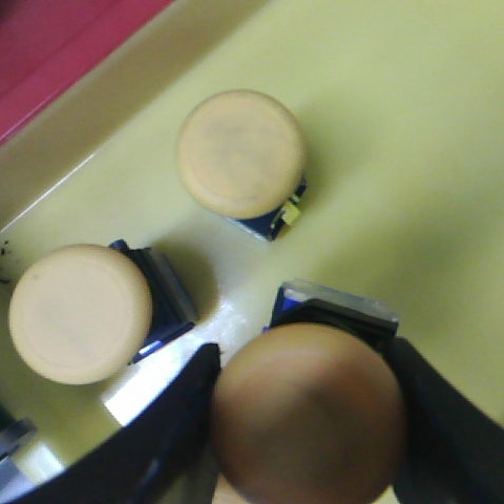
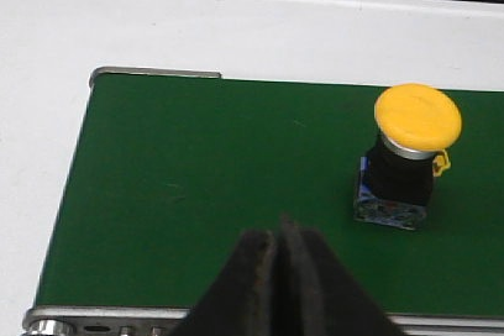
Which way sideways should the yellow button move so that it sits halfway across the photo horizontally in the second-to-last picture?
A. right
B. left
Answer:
A
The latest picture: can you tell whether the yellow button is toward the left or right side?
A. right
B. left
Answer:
A
